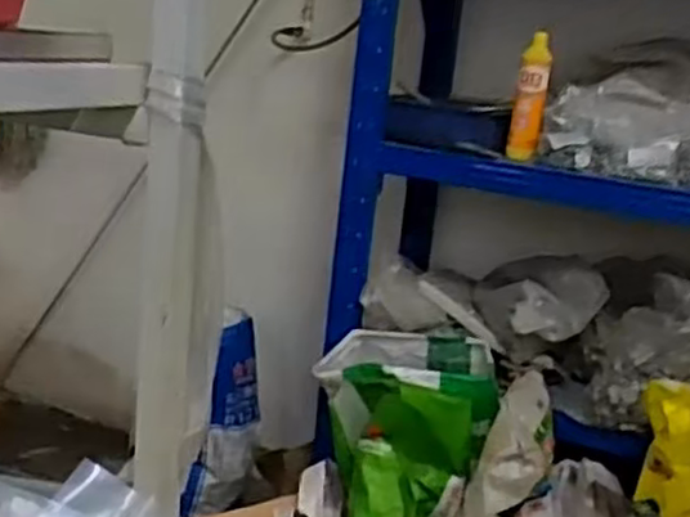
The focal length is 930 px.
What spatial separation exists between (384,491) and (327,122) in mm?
966

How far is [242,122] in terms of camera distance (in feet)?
7.844

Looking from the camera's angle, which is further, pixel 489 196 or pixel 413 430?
pixel 489 196

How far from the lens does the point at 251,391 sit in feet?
7.441

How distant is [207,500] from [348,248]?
2.496ft

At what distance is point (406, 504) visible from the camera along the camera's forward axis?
5.477 feet

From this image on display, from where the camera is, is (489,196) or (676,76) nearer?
(676,76)

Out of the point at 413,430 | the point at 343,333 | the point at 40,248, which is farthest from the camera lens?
the point at 40,248

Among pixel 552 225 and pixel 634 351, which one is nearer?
pixel 634 351

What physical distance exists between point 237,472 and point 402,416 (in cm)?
72.4

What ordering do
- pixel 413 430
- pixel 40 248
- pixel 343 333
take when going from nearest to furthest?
pixel 413 430 < pixel 343 333 < pixel 40 248

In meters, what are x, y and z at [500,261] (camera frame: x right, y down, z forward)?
(0.344, 0.007, 2.074)

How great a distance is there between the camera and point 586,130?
5.780 ft

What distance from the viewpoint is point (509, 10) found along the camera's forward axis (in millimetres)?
2022

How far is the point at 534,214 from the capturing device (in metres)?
1.995

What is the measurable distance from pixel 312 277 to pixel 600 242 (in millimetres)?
759

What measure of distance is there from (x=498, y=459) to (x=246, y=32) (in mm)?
1188

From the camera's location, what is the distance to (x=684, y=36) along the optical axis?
1793 millimetres

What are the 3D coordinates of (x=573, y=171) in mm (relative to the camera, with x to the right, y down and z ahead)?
(424, -161, 1742)

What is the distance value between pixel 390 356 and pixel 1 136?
127.3 centimetres

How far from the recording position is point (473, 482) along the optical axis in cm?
159.3

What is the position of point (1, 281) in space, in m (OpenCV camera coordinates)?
(-1.014, 0.067, 2.723)

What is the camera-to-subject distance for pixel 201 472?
2.211 meters
